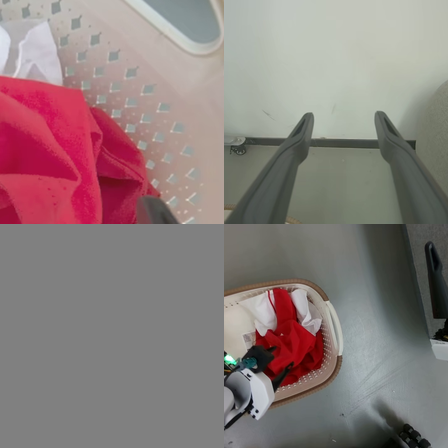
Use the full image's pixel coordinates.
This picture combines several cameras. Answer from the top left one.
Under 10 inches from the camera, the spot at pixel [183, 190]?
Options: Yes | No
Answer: Yes
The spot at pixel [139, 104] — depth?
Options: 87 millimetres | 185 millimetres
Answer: 185 millimetres
